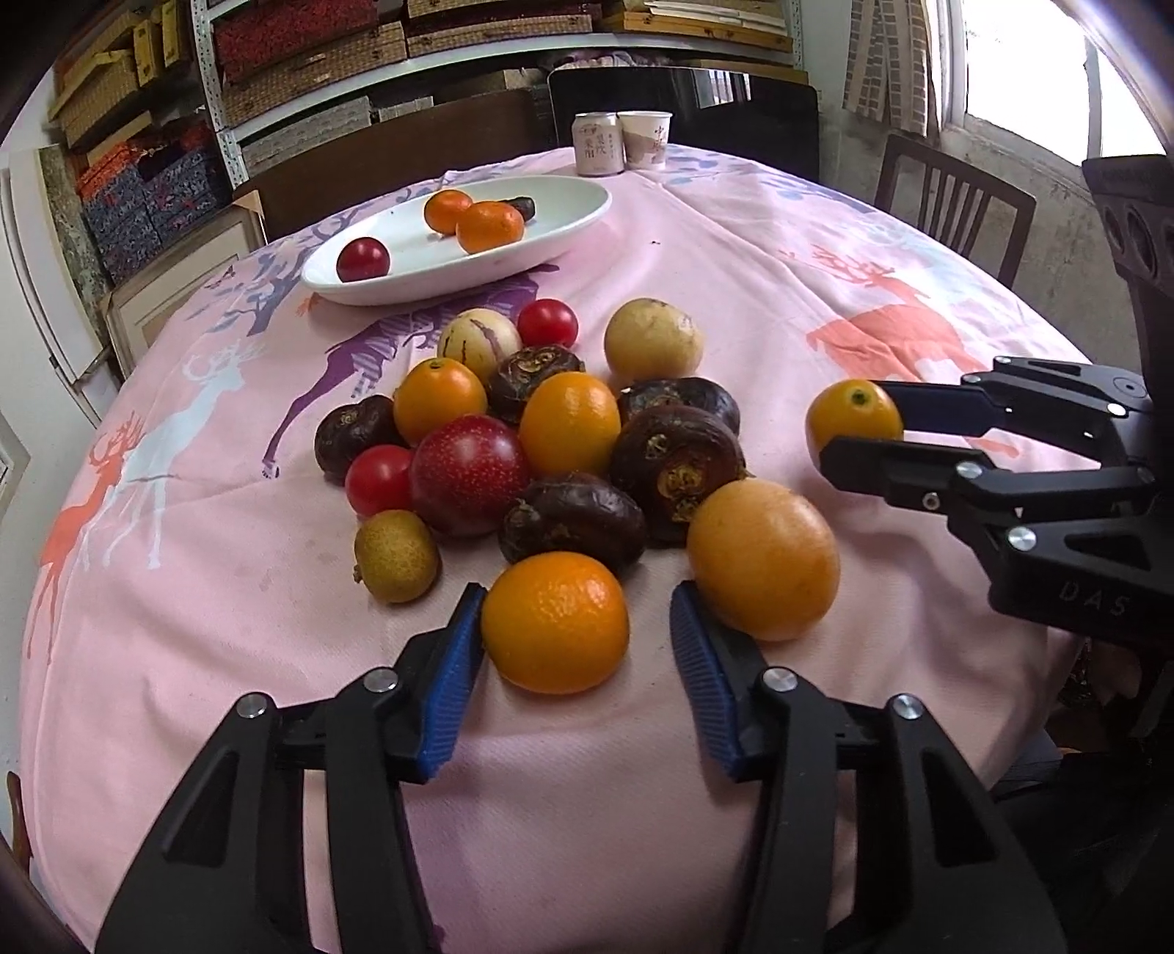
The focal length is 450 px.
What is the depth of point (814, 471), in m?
0.15
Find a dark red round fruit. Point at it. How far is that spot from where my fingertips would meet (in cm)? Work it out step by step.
Where the fingertips would meet: at (579, 601), depth ~ 13.1 cm
Dark red round fruit: at (470, 472), depth ~ 12.9 cm
Forward = object depth - fingertip depth = 12.9 - 13.1 = -0.2 cm
Right of the fingertips ~ -3.2 cm
Down from the fingertips ~ -3.8 cm
Distance = sqrt(forward**2 + right**2 + down**2) = sqrt((-0.2)**2 + (-3.2)**2 + (-3.8)**2) = 5.0 cm
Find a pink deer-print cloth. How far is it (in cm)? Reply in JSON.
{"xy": [577, 823], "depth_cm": 8.1}
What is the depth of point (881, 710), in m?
0.06
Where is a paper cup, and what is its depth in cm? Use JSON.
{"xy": [646, 127], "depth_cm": 44.2}
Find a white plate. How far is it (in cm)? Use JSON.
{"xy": [580, 203], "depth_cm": 32.9}
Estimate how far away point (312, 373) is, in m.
0.24
